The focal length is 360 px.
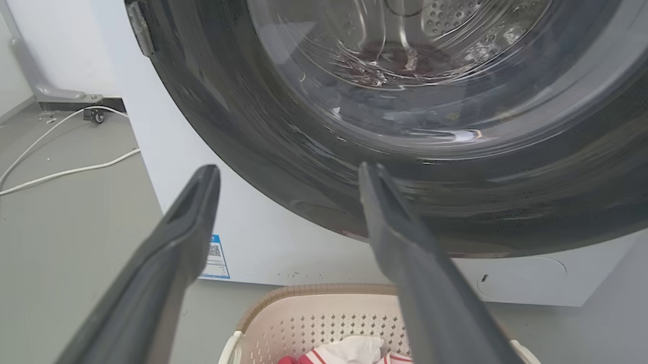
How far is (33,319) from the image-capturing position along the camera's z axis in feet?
1.843

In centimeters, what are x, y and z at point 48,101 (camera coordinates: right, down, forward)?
(-86.8, -25.1, 102.4)

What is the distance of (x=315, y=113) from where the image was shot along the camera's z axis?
1.206ft

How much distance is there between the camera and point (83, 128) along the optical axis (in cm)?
101.3

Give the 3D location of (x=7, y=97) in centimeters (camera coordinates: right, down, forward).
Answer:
(-92.6, -24.5, 93.1)

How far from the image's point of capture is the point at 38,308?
0.577 m

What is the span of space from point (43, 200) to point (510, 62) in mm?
961

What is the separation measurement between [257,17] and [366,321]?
0.383 metres

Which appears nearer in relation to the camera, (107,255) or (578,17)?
(578,17)

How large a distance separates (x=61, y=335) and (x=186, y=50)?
0.527 meters

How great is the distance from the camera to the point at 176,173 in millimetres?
432

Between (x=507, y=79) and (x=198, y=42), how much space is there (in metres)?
0.301

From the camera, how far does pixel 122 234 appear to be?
2.305ft

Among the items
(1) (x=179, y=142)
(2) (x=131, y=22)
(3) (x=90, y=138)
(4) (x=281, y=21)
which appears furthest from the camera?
(3) (x=90, y=138)

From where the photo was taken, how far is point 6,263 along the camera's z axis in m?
0.644

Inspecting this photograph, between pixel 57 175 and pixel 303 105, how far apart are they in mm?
815

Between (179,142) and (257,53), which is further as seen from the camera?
(179,142)

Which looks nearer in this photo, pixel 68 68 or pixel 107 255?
pixel 107 255

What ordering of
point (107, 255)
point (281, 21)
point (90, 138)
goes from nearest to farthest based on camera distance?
point (281, 21), point (107, 255), point (90, 138)

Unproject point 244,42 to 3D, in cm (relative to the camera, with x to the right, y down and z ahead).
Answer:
(-7.3, -12.7, 31.0)

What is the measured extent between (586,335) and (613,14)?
1.567 ft

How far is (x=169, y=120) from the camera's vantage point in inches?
14.91

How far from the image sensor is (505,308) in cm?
58.7
